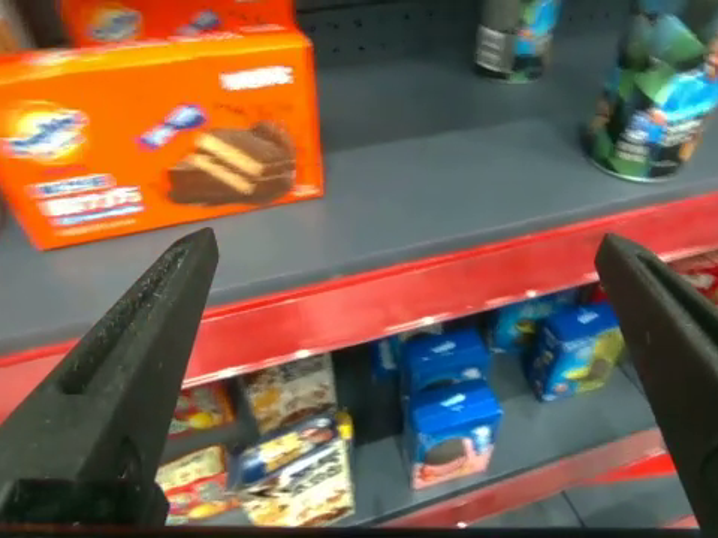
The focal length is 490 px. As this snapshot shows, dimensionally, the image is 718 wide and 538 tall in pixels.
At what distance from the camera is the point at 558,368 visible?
2.052ft

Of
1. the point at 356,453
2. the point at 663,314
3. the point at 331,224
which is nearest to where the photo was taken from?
the point at 663,314

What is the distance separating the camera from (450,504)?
59.2 cm

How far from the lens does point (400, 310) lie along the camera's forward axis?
0.29m

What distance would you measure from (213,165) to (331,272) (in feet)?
0.31

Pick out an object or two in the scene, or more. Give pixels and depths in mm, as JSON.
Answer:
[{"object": "orange box", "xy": [159, 135], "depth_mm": 267}]

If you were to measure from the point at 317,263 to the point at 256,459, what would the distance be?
0.874 ft

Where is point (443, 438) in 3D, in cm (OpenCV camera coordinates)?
(9.2, 18.4, 52.7)

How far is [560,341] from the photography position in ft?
1.98

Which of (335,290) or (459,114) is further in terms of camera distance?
(459,114)

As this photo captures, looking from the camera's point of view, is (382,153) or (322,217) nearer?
(322,217)

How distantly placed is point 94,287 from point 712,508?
0.918 feet

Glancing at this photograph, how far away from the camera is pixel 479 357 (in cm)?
57.7

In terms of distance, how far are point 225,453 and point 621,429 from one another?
20.18 inches

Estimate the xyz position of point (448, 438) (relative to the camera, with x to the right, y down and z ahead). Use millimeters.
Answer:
(97, 185, 528)

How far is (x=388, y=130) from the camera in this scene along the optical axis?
39.9 centimetres

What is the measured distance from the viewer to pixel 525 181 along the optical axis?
343 mm

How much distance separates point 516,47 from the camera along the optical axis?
437 mm
